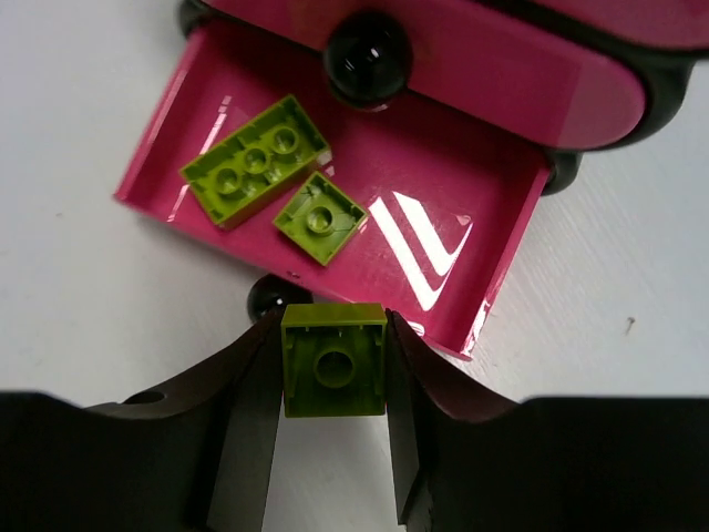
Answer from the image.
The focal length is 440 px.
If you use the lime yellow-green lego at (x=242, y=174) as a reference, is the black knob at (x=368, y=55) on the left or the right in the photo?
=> right
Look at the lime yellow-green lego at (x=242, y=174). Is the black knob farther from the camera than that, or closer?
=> closer
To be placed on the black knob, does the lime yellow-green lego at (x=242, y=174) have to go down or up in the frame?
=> up
